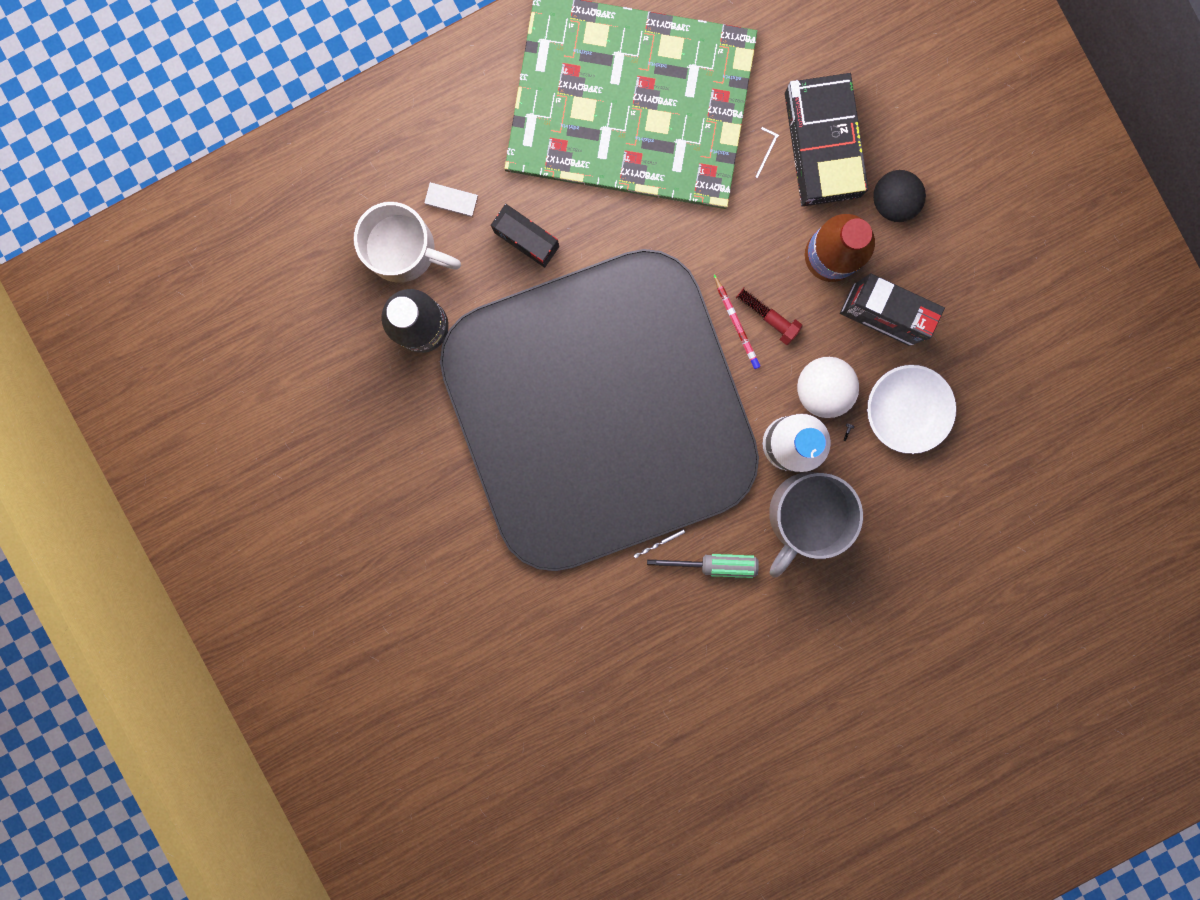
The screwdriver near (718, 565) is at a depth of 232 cm.
The distance from the camera to the surface at (741, 87) is 232 cm.
Measured from the camera, the surface at (877, 15) is 234 cm away.
As the crow flies, the box near (826, 139) to the ball near (828, 387) is 26 cm.
The box near (826, 139) lies at roughly 227 cm from the camera.
The estimated depth of the ball near (828, 387) from the camera is 228 cm.
The surface at (843, 105) is at a depth of 227 cm.
The camera is separated from the surface at (693, 185) by 232 cm.
